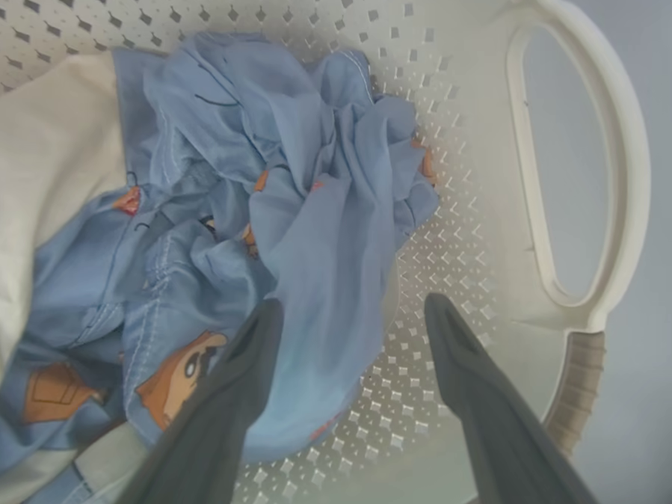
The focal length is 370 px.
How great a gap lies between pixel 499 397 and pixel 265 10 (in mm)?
192

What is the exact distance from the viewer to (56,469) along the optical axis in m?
0.160

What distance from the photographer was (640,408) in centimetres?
31.4

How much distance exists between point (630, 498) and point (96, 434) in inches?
17.12

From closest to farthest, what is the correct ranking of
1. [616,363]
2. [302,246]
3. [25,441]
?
[302,246], [25,441], [616,363]

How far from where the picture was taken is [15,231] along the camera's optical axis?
0.160 meters

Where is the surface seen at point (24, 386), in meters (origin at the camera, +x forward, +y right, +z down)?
(0.167, -0.140, 0.060)

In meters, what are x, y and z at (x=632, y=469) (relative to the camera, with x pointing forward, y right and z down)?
(0.307, 0.278, 0.205)

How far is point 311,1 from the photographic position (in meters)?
0.170

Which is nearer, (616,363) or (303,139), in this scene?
(303,139)

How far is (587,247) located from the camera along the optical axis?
1.060 feet

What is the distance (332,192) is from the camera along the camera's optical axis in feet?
0.448

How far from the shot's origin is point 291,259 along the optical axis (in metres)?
0.121

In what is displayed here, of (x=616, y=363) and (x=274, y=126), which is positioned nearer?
(x=274, y=126)

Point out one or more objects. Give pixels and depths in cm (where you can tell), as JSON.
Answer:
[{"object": "basket", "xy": [469, 129]}, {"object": "clothes", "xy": [306, 167], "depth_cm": 14.3}]

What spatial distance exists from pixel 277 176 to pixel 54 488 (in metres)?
0.165

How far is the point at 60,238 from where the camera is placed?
0.559ft

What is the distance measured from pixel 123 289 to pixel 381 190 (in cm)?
12.7
